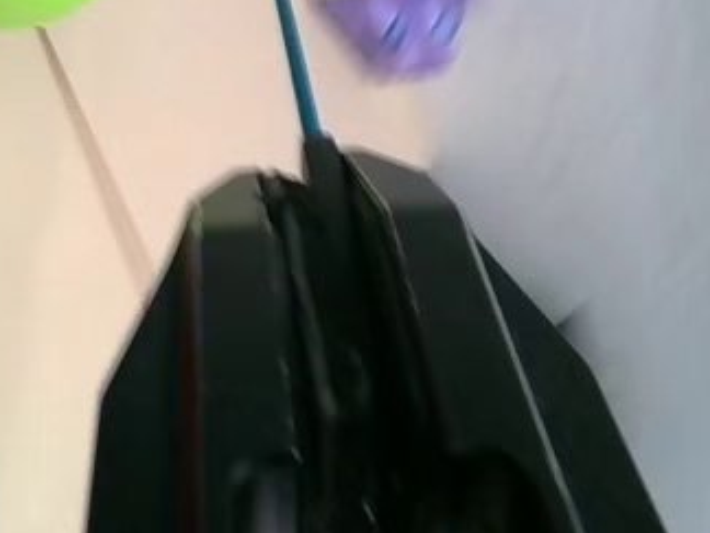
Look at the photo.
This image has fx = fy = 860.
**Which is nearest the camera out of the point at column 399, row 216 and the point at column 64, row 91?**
point at column 399, row 216

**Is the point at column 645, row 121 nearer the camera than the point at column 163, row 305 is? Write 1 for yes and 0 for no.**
0

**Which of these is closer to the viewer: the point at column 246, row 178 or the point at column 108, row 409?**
point at column 108, row 409

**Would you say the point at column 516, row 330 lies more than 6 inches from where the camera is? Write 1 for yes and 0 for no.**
0

